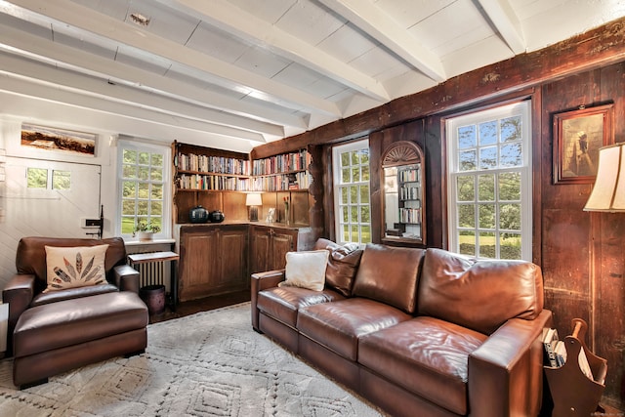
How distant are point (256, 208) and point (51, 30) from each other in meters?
3.35

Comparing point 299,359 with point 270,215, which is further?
point 270,215

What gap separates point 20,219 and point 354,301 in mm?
3784

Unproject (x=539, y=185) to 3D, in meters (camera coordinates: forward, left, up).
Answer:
(2.09, -1.68, 0.17)

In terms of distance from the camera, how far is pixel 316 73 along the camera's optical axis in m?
2.68

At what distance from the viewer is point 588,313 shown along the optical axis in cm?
192

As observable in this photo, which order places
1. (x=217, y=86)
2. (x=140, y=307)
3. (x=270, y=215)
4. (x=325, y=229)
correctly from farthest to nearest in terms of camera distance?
1. (x=270, y=215)
2. (x=325, y=229)
3. (x=217, y=86)
4. (x=140, y=307)

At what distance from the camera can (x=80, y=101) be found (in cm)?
310

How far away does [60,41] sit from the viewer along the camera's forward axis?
7.00ft

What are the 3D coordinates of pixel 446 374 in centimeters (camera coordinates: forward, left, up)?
(142, -67, -83)

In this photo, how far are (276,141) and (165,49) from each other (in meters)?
2.53

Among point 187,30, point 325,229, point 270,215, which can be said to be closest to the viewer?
point 187,30

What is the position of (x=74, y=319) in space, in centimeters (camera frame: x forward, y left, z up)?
(211, 178, -83)

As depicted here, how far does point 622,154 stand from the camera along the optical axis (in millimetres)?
1385

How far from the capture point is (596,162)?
186cm

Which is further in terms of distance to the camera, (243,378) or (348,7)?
(243,378)

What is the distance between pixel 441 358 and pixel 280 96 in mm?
2543

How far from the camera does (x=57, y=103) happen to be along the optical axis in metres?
3.23

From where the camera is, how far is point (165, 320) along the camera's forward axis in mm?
3193

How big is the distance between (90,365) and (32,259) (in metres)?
1.36

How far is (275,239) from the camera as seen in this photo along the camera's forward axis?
13.3 feet

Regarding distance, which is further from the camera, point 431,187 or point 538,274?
point 431,187

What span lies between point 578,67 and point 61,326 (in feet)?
13.1
